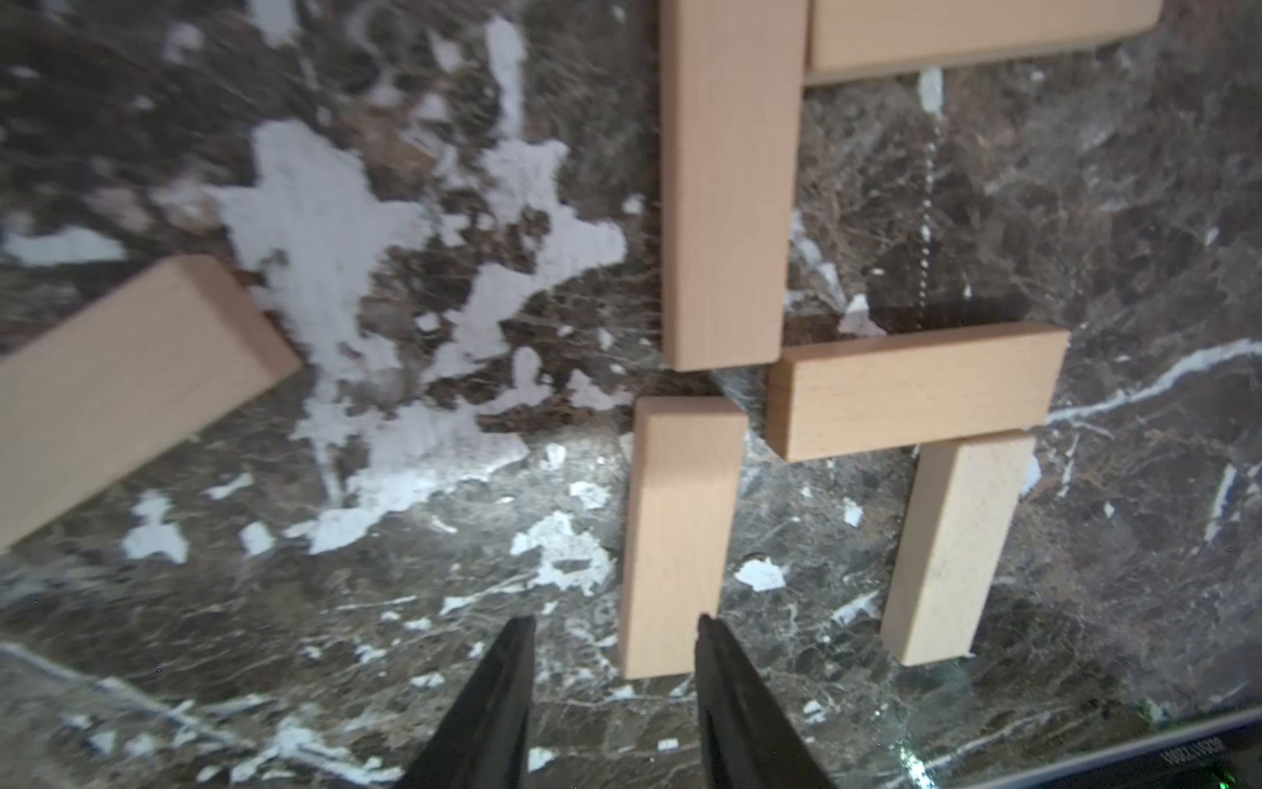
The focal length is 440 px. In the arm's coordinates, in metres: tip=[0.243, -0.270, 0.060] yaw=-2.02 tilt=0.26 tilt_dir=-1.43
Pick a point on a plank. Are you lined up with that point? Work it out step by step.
Plank: pixel (690, 431)
Where the gripper would land: (584, 514)
Error right in the picture ≈ 0.028 m
Error up in the picture ≈ 0.030 m
Picture right, in the arm's axes = (cos(yaw), sin(yaw)) = (cos(-2.02), sin(-2.02)) = (-0.434, -0.901)
Picture up, in the arm's axes = (-sin(yaw), cos(yaw)) = (0.901, -0.434)
Move = error right · picture right + error up · picture up = 0.028 · (-0.434, -0.901) + 0.030 · (0.901, -0.434) = (0.015, -0.038) m
Target = tip + move = (0.243, -0.270) + (0.015, -0.038) = (0.258, -0.308) m
Length of the move = √(0.015² + (-0.038)²) = 0.041 m
Lined up (within 0.02 m)? 0.041 ≥ 0.02, so no
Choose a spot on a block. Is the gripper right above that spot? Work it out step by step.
Block: pixel (856, 396)
Where the gripper would land: (584, 514)
Error right in the picture ≈ 0.077 m
Error up in the picture ≈ 0.037 m
Picture right, in the arm's axes = (cos(yaw), sin(yaw)) = (cos(-2.02), sin(-2.02)) = (-0.434, -0.901)
Picture up, in the arm's axes = (-sin(yaw), cos(yaw)) = (0.901, -0.434)
Move = error right · picture right + error up · picture up = 0.077 · (-0.434, -0.901) + 0.037 · (0.901, -0.434) = (0.000, -0.085) m
Target = tip + move = (0.243, -0.270) + (0.000, -0.085) = (0.243, -0.355) m
Length of the move = √(0.000² + (-0.085)²) = 0.085 m
Lined up (within 0.02 m)? 0.085 ≥ 0.02, so no
